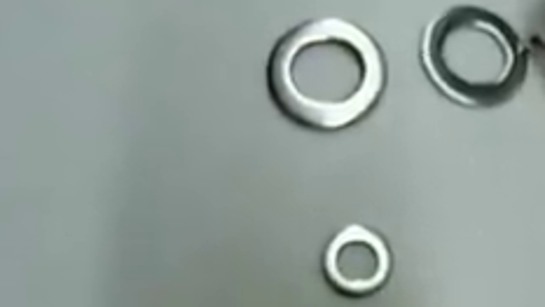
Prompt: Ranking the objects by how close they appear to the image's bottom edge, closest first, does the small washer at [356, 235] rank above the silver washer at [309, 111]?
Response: yes

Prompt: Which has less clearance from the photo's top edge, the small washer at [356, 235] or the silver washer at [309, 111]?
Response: the silver washer

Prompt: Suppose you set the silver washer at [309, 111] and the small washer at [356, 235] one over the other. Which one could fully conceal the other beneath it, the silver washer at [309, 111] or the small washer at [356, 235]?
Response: the silver washer

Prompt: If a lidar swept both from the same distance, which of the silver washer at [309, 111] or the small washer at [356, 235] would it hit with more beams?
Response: the silver washer

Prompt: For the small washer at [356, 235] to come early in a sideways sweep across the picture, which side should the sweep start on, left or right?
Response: right

